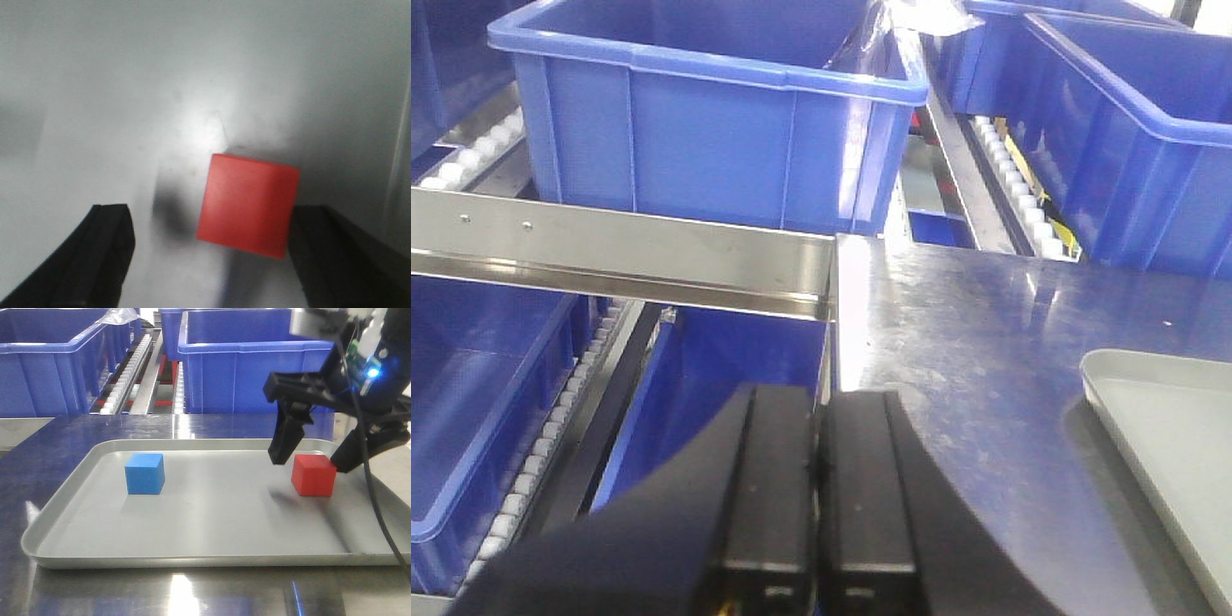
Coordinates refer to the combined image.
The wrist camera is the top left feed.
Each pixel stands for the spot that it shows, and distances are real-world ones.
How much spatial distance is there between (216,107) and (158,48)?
50mm

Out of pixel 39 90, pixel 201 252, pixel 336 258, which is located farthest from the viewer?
pixel 39 90

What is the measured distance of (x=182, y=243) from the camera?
18.0 centimetres

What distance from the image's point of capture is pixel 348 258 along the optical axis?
0.087 meters

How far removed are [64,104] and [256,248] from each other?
15.0 centimetres

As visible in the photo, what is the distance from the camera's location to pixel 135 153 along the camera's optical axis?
7.44 inches

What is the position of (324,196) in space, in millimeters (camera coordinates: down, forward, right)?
(27, 159, 59)

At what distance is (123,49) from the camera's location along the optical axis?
0.631ft

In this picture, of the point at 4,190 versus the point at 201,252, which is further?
the point at 4,190

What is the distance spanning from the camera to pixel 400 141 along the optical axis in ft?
0.495

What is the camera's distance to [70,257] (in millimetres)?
87

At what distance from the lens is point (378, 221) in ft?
0.498

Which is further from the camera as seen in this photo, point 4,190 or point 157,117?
point 4,190

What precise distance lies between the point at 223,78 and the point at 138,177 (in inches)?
3.00

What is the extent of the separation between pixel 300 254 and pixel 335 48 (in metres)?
0.111

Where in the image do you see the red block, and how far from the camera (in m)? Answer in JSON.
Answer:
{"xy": [247, 204], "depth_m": 0.125}

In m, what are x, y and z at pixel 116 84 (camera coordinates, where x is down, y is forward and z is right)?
(-0.035, 0.193, -0.054)

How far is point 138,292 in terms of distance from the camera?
18.4 cm
